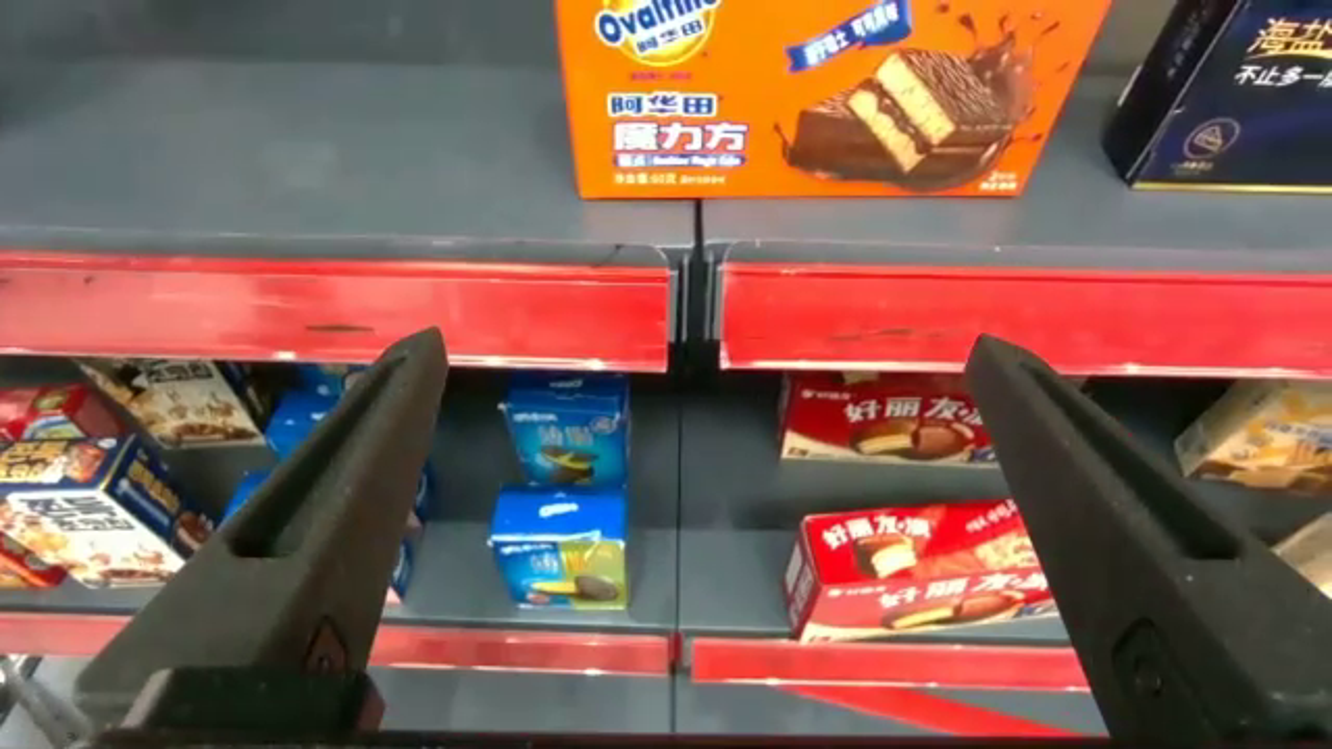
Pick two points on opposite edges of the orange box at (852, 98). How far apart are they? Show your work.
Physical span ≈ 17.1 cm
Edges: (567, 98), (1064, 98)
Apparent span = 1064 − 567 = 497 px
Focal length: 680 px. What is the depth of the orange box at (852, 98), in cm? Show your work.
Distance = focal length × physical span ÷ apparent span = 680 × 17.1 ÷ 497 = 23.4 cm
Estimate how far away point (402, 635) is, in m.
0.536
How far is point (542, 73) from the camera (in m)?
0.335
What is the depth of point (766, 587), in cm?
54.8
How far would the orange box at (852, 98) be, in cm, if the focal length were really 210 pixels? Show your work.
Distance = focal length × physical span ÷ apparent span = 210 × 17.1 ÷ 497 = 7.2 cm
